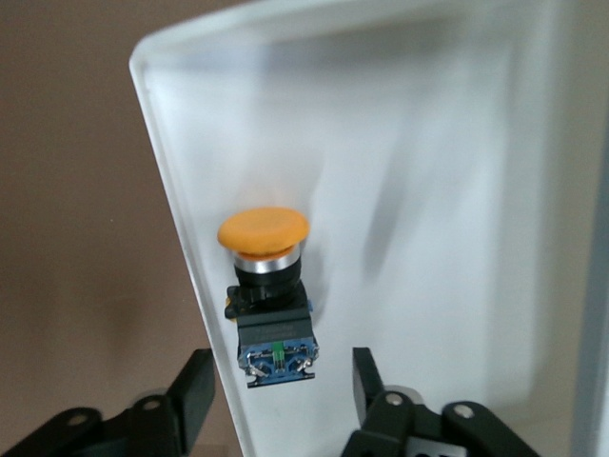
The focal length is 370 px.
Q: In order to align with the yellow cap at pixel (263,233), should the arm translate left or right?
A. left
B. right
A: A.
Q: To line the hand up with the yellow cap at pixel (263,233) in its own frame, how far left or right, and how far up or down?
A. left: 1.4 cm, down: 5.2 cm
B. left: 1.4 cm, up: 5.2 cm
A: B.
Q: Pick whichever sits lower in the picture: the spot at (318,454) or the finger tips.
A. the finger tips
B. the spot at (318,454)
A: B.
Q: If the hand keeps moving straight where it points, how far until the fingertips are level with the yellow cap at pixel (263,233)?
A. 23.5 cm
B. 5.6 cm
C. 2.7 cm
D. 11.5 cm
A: B.
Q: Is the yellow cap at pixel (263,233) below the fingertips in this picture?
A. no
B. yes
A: A.
